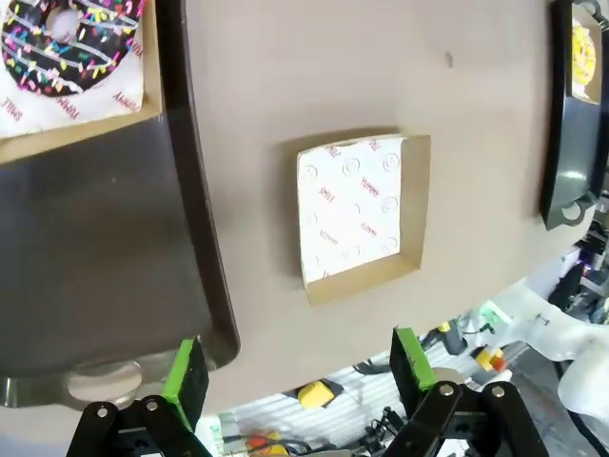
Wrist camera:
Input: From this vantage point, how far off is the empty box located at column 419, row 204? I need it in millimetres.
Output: Close to 324 millimetres.
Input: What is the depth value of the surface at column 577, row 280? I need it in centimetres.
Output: Its depth is about 197.0 centimetres.
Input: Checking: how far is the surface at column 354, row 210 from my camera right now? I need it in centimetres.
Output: I'd say 32.0 centimetres.
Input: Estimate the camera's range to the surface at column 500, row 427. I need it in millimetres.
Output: About 73 millimetres from the camera.
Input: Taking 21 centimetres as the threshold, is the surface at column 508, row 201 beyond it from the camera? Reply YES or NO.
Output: YES
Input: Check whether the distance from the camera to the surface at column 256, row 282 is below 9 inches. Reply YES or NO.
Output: NO
